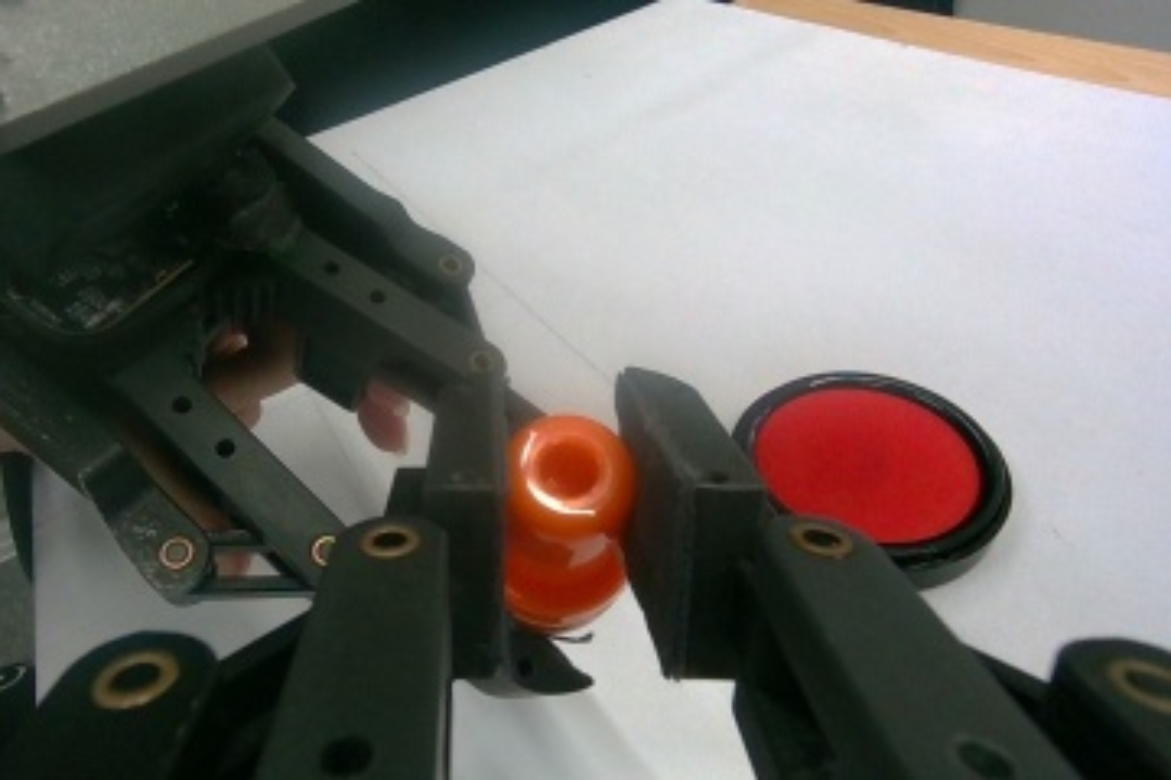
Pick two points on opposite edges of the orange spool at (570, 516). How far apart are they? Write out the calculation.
Actual size ≈ 2.9 cm
Endpoints: (570, 417), (570, 628)
Size in the image = 628 − 417 = 211 px
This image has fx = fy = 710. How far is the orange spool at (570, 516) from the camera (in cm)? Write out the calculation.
Distance = focal length × actual size ÷ size in the image = 710 × 2.9 ÷ 211 = 9.8 cm
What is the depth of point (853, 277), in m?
0.264
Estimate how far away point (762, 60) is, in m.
0.422
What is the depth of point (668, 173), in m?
0.347
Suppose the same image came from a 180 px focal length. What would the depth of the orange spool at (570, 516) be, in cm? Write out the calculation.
Distance = focal length × actual size ÷ size in the image = 180 × 2.9 ÷ 211 = 2.5 cm
